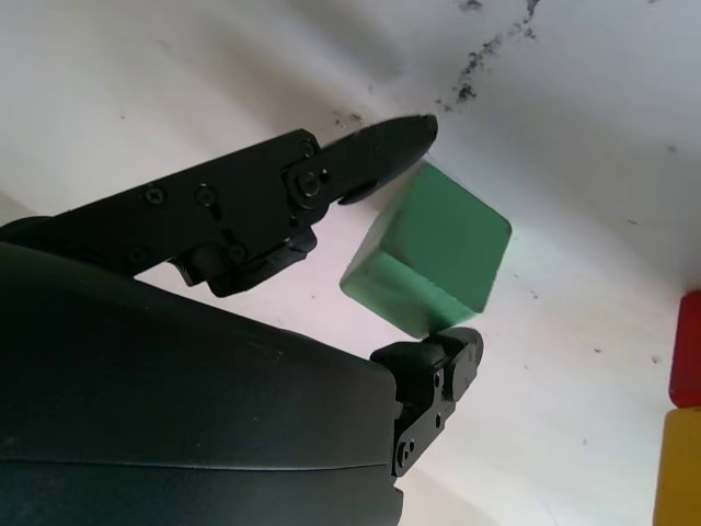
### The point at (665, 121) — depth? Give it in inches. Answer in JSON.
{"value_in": 4.7}

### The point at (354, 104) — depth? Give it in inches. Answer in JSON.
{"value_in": 6.7}

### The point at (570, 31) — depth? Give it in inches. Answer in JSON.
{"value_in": 4.5}

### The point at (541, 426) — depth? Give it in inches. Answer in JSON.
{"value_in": 12.6}

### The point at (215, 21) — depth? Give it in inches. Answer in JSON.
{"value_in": 6.6}

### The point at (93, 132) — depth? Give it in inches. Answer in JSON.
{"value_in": 11.2}

